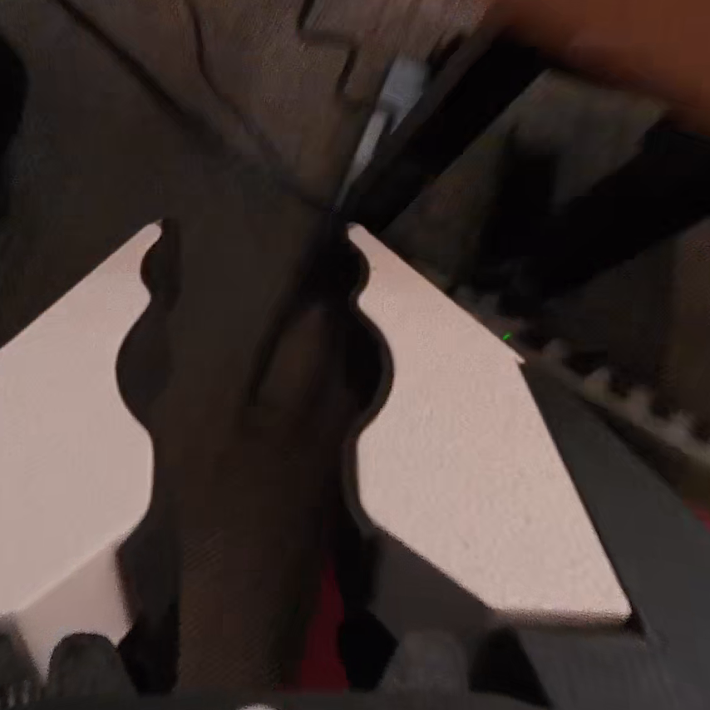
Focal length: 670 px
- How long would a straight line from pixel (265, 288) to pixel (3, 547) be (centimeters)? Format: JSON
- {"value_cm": 76.2}
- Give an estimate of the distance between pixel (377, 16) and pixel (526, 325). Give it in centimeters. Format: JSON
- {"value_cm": 52.4}
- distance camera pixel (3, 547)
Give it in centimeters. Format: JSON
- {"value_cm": 6.8}
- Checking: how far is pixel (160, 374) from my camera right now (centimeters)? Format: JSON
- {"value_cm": 10.9}
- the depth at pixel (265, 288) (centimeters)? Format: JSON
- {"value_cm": 81.8}
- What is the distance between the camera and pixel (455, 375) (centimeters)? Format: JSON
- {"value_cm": 9.5}
